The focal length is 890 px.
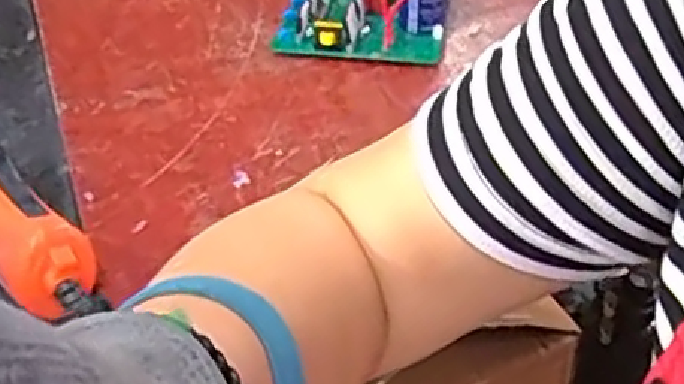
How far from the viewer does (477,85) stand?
0.301m

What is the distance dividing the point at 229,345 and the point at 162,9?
53.7 centimetres

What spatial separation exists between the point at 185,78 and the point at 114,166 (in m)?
0.106

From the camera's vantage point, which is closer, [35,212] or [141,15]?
[35,212]

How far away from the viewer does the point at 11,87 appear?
25.15 inches

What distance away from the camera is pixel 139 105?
60.1 centimetres

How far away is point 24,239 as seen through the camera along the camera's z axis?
44.2cm

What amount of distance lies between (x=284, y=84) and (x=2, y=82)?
201 mm

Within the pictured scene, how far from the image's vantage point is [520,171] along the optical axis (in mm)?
292

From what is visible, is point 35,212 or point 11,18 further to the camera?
point 11,18

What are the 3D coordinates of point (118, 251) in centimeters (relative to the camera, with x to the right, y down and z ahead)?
(-11.8, 3.1, 48.7)

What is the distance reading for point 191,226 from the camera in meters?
0.505

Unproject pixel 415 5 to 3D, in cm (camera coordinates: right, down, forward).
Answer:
(5.5, -13.7, 64.3)

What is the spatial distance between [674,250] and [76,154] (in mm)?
396

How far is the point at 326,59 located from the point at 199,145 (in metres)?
0.124

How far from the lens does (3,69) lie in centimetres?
65.9

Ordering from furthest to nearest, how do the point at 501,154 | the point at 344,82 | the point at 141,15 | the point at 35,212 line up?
the point at 141,15, the point at 344,82, the point at 35,212, the point at 501,154

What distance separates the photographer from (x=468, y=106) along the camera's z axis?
0.986 ft

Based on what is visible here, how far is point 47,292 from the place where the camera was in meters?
0.439

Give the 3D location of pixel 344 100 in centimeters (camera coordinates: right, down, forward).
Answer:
(0.2, -6.2, 60.0)

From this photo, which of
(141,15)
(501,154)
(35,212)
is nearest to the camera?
(501,154)

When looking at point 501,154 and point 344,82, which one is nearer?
point 501,154

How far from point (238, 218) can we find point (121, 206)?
0.210m
